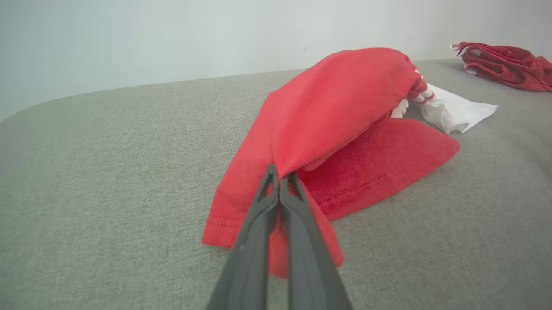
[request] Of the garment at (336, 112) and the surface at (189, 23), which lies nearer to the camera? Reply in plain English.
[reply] The closer one is the garment at (336, 112).
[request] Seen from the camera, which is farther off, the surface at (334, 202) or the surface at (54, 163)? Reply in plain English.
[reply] The surface at (54, 163).
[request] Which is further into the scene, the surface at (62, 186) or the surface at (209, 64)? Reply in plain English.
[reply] The surface at (209, 64) is the more distant one.
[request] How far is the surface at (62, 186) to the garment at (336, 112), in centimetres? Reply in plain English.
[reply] Just about 24 cm.
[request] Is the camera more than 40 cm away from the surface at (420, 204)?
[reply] No
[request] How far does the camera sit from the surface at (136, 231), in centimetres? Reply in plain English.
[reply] 15 cm from the camera.
